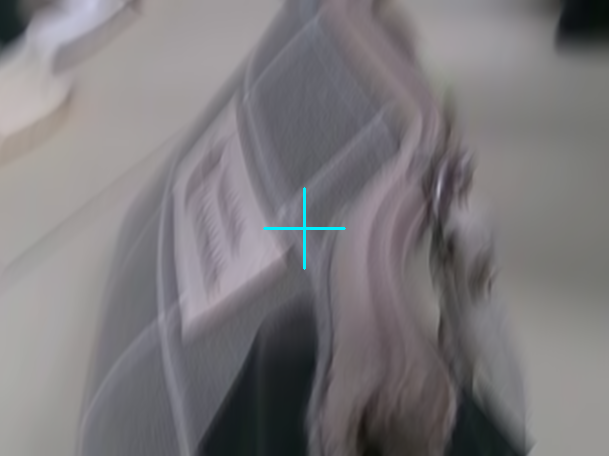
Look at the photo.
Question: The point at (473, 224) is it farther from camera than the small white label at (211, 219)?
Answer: no

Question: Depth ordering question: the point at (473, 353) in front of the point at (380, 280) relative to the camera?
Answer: no

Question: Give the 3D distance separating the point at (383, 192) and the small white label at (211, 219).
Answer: 2.5 inches

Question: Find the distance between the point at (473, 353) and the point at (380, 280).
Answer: 1.4 inches

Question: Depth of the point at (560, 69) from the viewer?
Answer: 11.3 inches

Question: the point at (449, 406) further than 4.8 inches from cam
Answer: no

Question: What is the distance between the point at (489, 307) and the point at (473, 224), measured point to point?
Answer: 0.6 inches

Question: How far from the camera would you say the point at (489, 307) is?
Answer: 4.2 inches

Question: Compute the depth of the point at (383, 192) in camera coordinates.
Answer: 3.7 inches

